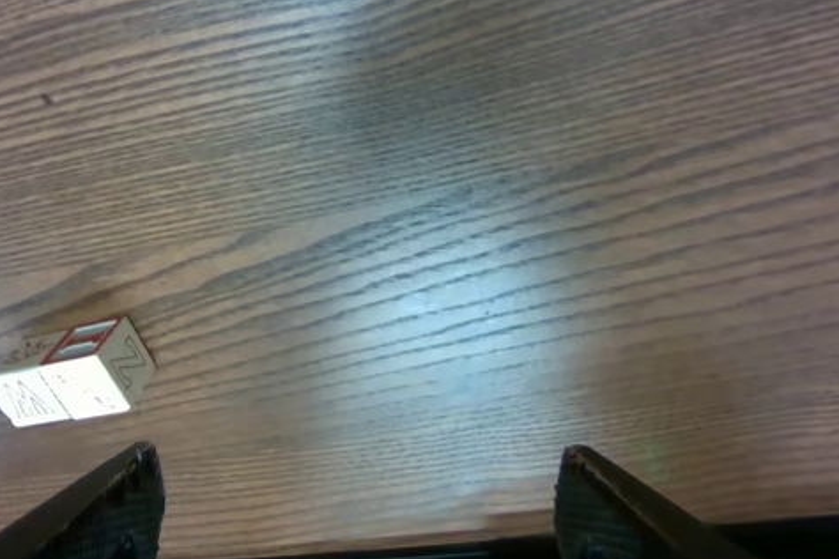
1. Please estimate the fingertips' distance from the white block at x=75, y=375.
About 18.4 cm.
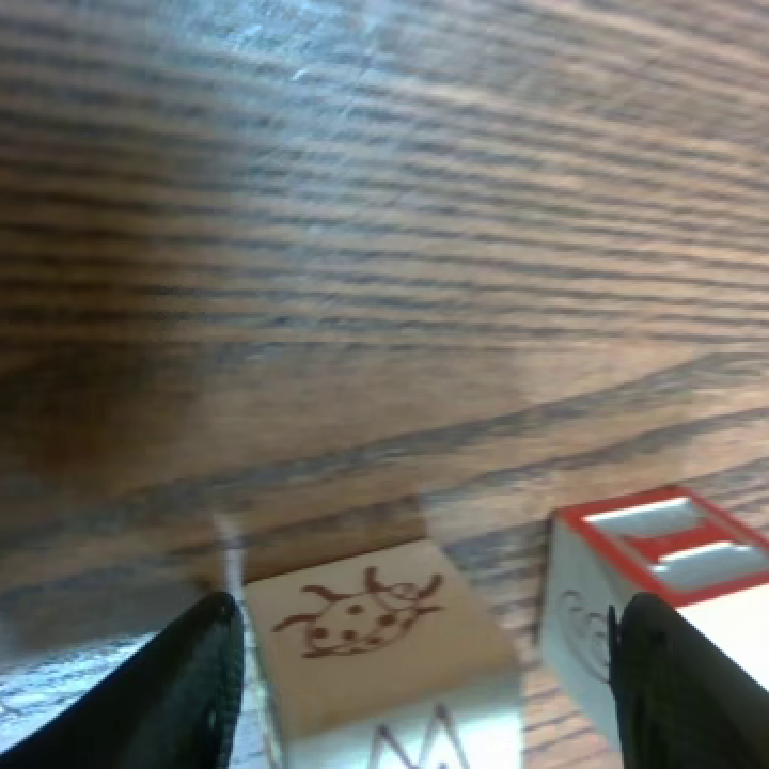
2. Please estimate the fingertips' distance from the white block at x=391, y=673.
About 1.2 cm.
